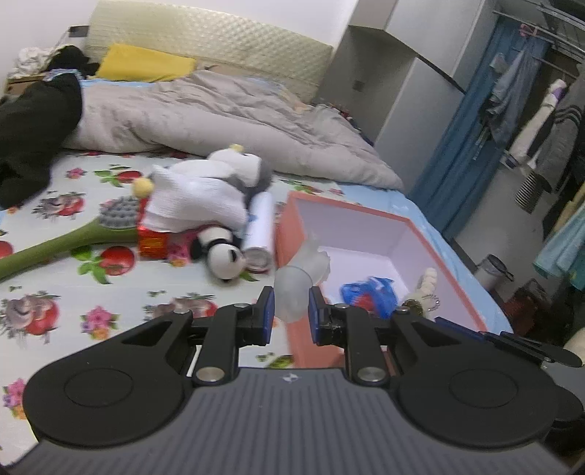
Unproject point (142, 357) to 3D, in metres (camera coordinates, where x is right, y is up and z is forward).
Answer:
(-0.041, -0.035, 0.060)

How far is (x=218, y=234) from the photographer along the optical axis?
0.454 meters

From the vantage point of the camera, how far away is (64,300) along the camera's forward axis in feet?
0.931

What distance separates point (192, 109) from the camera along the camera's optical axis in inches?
30.05

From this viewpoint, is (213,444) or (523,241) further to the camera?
(523,241)

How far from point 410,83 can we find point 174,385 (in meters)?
2.204

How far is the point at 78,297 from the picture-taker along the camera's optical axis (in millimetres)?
300

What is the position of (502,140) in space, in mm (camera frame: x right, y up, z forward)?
(1170, 494, 1130)

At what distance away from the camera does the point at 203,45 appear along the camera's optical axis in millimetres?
1499

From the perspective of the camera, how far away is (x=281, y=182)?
757mm

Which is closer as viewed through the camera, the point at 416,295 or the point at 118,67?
the point at 416,295

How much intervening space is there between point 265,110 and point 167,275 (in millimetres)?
813

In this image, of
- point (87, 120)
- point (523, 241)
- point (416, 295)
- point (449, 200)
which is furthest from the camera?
point (449, 200)

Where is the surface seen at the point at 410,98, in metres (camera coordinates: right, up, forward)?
(0.910, 1.010, 1.803)

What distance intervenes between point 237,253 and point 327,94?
204.3 centimetres

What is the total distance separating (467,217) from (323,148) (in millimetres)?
1859

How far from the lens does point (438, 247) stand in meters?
0.822

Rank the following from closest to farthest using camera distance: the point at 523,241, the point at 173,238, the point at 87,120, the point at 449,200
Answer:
the point at 173,238
the point at 87,120
the point at 523,241
the point at 449,200

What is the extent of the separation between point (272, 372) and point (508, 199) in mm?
2529

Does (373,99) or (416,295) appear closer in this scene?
(416,295)

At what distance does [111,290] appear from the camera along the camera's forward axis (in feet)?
1.115

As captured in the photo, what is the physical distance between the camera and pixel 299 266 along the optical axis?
16.8cm

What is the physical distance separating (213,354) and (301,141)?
3.222 feet
